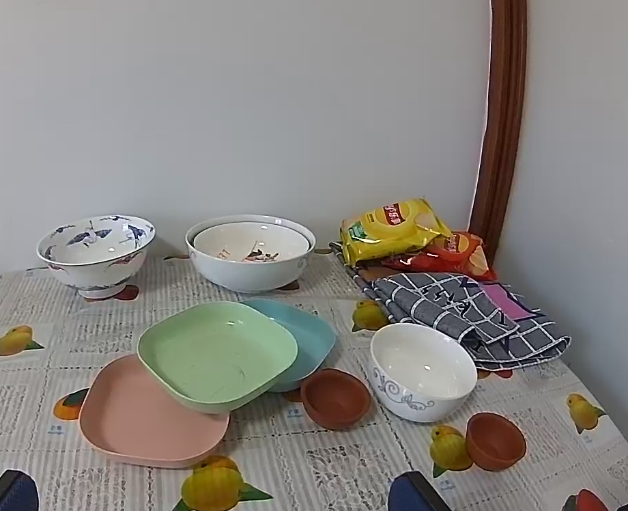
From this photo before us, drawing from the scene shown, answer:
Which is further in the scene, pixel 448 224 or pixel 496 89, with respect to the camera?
pixel 448 224

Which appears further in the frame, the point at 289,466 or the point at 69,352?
the point at 69,352

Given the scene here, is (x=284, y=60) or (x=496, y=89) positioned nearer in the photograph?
(x=284, y=60)

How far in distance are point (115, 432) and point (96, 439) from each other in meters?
0.022

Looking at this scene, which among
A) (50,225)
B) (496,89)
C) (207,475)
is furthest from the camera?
(496,89)

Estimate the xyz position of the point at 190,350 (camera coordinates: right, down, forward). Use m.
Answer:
(-0.130, 0.098, 0.420)

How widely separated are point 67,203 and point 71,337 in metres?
0.268

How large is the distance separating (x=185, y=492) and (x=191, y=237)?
40.7cm

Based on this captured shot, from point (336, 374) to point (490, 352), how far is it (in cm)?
23.6

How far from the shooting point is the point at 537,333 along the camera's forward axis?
55.4 centimetres

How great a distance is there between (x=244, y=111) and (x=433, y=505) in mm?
670

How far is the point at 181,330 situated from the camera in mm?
430

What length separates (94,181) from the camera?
62.0 cm

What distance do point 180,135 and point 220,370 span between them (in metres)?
0.417

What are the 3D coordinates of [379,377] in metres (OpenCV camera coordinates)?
(0.066, 0.115, 0.397)

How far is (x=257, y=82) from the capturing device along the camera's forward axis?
2.161 feet

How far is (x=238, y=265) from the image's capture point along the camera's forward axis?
54.6 cm

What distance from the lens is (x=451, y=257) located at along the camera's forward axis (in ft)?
2.285

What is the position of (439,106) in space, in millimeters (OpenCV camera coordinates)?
(258, -302, 780)

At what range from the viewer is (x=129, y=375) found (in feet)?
1.298

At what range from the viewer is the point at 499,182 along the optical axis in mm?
837

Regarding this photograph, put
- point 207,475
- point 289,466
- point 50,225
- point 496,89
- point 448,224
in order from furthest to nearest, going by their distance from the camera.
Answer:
point 448,224
point 496,89
point 50,225
point 289,466
point 207,475

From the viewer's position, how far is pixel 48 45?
1.675ft
